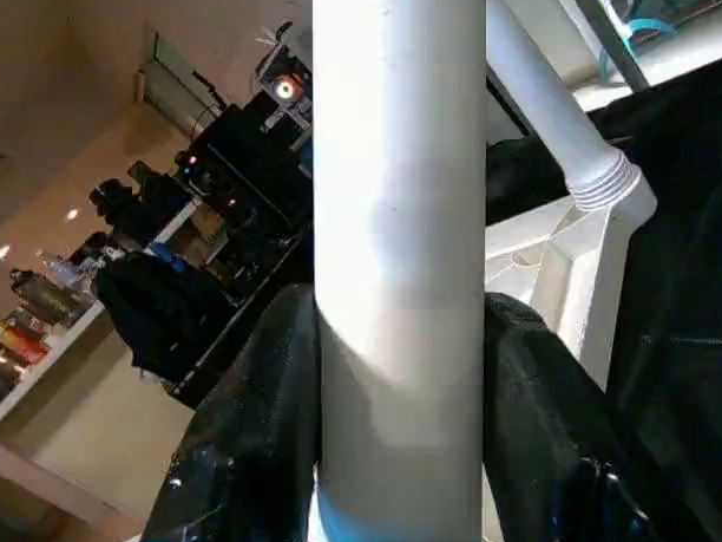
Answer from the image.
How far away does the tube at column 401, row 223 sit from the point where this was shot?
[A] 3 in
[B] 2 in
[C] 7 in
[A]

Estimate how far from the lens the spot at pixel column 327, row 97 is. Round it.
4 in

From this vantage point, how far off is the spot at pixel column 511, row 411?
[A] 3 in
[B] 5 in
[A]

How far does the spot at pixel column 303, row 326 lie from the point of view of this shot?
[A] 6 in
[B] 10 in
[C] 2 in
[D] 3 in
[D]

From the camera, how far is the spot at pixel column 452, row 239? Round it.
3 in

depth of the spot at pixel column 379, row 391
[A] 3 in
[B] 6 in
[A]

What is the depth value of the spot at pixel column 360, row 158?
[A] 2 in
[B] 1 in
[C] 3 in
[C]

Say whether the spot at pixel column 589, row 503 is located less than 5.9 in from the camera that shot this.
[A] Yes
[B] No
[A]

